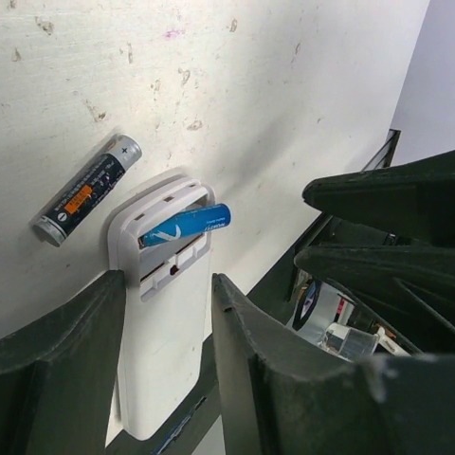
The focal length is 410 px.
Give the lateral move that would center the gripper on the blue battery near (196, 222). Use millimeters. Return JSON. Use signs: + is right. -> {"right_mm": 11}
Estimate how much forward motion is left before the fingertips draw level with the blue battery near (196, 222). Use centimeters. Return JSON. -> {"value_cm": 2.6}
